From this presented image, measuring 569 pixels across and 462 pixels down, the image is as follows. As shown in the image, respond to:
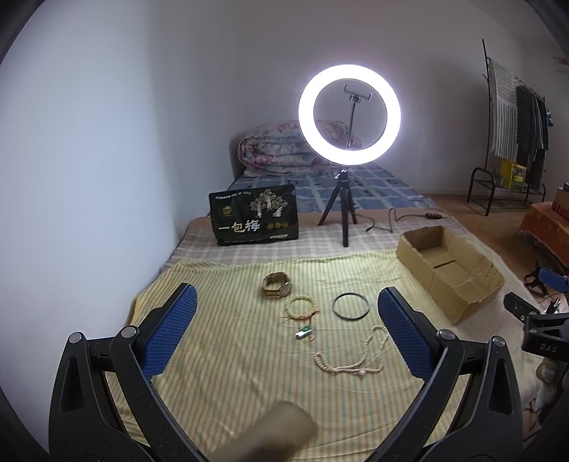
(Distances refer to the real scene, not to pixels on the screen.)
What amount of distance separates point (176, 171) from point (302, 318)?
1.807 ft

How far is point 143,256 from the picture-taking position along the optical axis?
43.4 centimetres

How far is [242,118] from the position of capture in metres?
1.57

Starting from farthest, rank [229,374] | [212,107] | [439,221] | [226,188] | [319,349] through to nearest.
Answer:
[226,188] → [212,107] → [439,221] → [319,349] → [229,374]

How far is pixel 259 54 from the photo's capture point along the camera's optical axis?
4.392 feet

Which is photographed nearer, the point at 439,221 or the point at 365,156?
the point at 365,156

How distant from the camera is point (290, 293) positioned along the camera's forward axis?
427 mm

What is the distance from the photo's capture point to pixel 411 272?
43.4 cm

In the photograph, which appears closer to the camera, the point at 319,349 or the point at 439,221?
the point at 319,349

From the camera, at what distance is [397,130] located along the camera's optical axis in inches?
18.62

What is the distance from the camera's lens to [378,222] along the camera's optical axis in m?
0.67

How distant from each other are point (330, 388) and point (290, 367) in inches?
2.75

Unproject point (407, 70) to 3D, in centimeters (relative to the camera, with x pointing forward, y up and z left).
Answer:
(131.8, 132.7, -104.9)

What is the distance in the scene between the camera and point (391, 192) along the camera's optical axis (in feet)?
3.25

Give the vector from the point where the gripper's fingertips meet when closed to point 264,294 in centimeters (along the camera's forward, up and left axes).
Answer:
(29.4, -10.7, 4.2)

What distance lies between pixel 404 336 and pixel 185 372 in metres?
0.33

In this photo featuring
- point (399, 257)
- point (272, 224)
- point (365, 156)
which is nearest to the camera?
point (399, 257)

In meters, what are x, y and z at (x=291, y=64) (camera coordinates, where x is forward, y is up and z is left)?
(1.376, 1.247, -0.046)

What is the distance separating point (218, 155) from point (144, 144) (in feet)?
1.98

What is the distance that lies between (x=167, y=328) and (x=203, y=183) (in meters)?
0.84

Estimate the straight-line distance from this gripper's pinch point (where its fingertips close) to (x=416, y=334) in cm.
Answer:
8.3

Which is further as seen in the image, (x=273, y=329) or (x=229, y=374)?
(x=273, y=329)

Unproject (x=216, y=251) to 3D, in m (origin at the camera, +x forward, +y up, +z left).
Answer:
(0.570, -0.074, 0.185)

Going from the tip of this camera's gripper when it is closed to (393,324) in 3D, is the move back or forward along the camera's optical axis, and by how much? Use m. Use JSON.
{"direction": "back", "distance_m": 0.045}

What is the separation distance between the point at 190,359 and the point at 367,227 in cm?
58.4

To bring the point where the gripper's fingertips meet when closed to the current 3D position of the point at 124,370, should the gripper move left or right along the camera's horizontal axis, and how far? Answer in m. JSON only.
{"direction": "left", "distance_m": 0.051}

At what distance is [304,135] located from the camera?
50.3 cm
